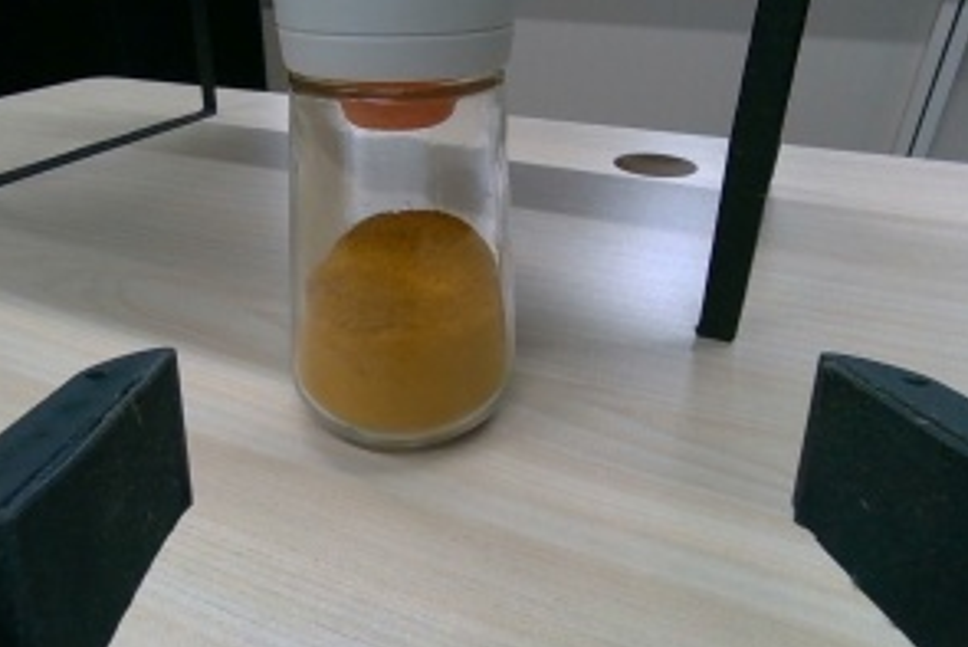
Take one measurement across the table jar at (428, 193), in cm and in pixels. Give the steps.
Actual span ~ 6.5 cm
Edge pixels: (290, 193), (506, 193)
Span in the image = 506 - 290 = 216 px
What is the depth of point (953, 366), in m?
0.281
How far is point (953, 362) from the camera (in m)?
0.282
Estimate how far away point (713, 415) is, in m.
0.252
